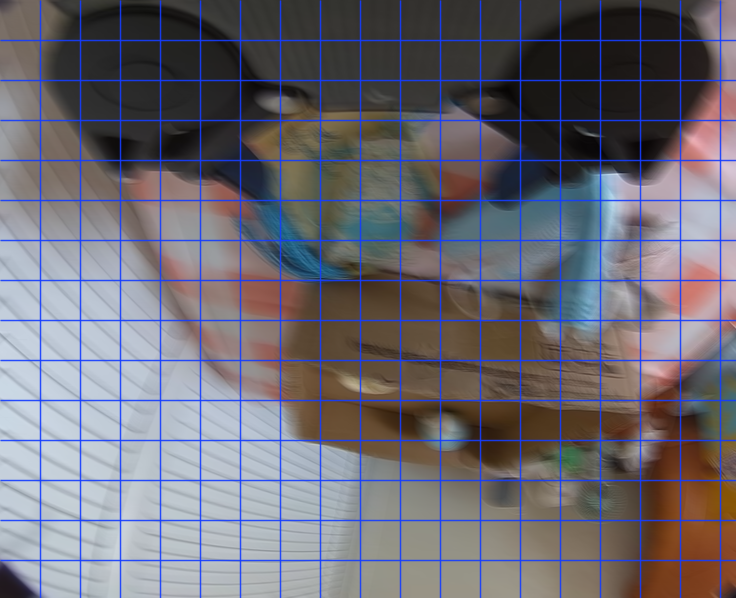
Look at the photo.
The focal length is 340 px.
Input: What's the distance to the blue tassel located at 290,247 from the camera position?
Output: Maybe 0.186 meters.
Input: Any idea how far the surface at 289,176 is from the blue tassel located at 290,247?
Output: roughly 0.040 meters
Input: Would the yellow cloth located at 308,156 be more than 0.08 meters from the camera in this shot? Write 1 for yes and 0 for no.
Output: 1
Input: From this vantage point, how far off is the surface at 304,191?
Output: The depth is 0.173 meters.
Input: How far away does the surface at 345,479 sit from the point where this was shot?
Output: Around 0.846 meters.
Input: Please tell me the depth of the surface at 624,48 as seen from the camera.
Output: Roughly 0.034 meters.
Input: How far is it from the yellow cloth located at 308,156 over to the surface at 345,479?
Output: Approximately 0.927 meters.
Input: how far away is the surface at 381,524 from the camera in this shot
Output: It's roughly 0.828 meters from the lens.
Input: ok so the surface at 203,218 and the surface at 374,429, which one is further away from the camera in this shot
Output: That's the surface at 374,429.
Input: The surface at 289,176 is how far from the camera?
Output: About 0.169 meters from the camera.
